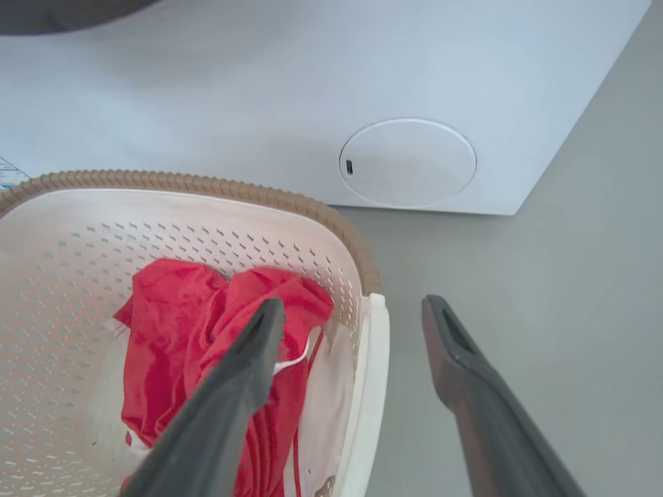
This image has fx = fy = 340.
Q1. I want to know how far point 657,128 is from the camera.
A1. 32.3 centimeters

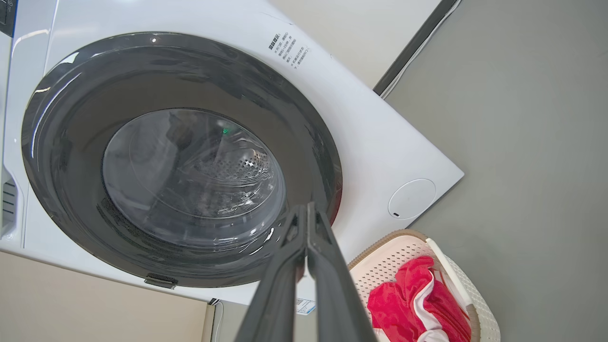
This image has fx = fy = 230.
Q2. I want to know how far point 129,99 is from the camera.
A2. 28.6 centimeters

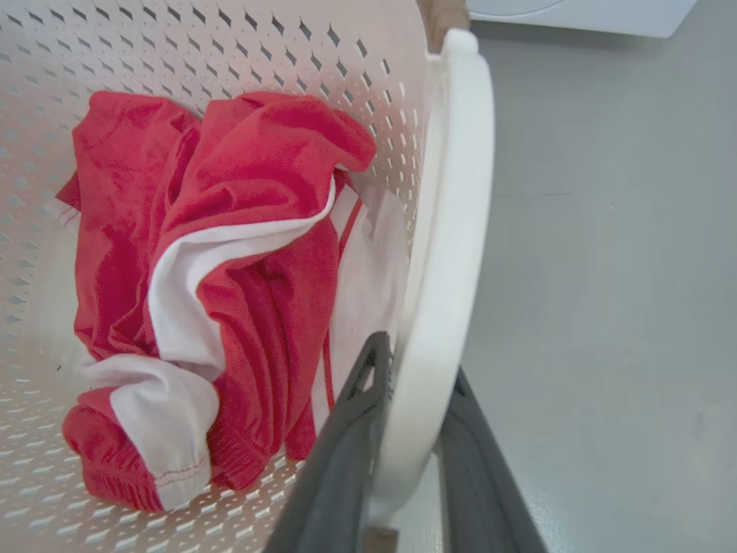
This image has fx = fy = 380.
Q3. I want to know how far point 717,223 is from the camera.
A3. 19.3 centimeters

